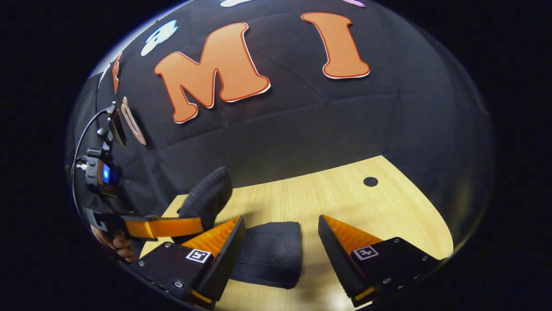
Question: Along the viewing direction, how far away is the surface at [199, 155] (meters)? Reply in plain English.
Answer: Depth: 0.512 m.

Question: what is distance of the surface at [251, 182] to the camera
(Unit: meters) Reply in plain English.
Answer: That's 0.598 m.

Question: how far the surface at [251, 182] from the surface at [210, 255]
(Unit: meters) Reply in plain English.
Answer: I get 0.539 m.

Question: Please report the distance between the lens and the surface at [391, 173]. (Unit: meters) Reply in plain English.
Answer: That's 0.378 m.

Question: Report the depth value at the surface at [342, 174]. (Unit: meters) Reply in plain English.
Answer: 0.482 m.

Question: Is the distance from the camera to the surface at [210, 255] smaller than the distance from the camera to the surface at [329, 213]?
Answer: Yes

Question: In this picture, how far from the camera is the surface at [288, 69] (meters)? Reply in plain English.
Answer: Looks like 0.332 m.

